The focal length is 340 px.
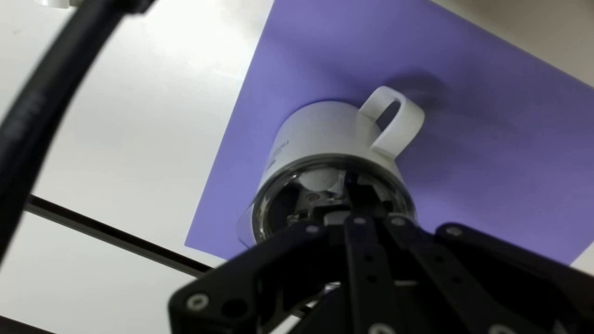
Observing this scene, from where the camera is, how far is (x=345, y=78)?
0.24 metres

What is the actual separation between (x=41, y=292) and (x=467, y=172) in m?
0.42

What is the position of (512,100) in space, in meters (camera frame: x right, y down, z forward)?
(0.151, -0.048, 0.241)

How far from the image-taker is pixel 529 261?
4.11 inches

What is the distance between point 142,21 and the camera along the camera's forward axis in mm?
226

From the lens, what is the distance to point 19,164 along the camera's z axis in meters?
0.07

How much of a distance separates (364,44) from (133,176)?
0.21 meters

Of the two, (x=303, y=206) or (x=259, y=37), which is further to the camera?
(x=259, y=37)

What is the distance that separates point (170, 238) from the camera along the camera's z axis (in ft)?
1.01

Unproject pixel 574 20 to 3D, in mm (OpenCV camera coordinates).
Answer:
(176, -95, 218)

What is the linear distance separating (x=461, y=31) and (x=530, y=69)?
56 millimetres

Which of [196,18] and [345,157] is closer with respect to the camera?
[345,157]

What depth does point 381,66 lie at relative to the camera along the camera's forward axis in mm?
233

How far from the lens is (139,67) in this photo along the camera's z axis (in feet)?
0.79

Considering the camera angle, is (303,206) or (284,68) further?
(284,68)

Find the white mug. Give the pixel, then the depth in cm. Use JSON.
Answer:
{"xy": [322, 131], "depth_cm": 18.9}

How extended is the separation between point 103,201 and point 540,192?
0.36 m

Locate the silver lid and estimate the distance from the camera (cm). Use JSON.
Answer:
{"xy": [288, 192], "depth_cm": 17.8}

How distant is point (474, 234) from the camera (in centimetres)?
11.9
